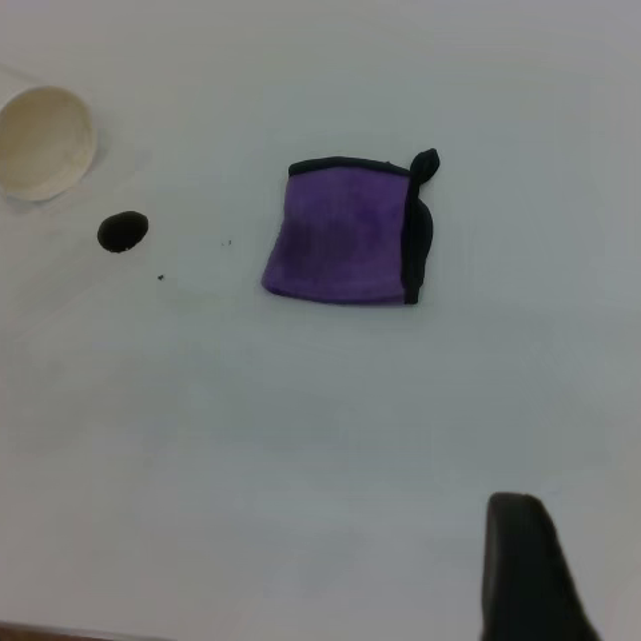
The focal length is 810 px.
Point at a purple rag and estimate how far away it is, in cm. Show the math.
Pixel: (353, 243)
Endpoints: (284, 217), (432, 231)
Size in pixels = √((432 - 284)² + (231 - 217)²) = 149 px
True size ≈ 10.9 cm
Distance from the camera = focal length · true size / size in pixels = 810 · 10.9 / 149 = 59.3 cm
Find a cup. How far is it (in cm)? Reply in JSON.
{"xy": [26, 127], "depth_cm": 59.1}
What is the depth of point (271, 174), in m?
0.623
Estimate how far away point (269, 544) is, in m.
0.484
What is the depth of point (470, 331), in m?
0.550
